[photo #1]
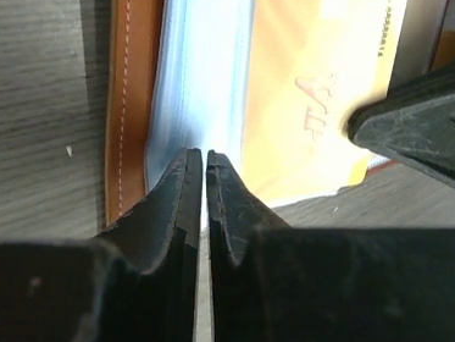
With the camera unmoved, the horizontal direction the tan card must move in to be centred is left.
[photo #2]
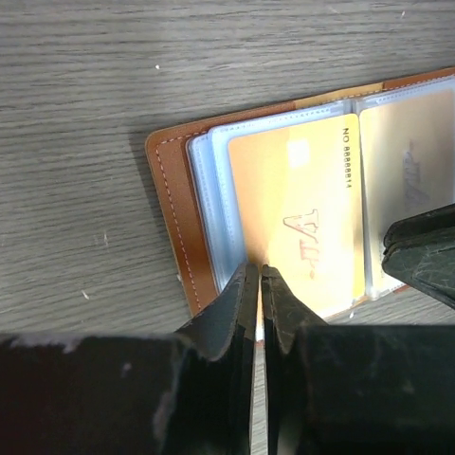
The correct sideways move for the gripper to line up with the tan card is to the right.
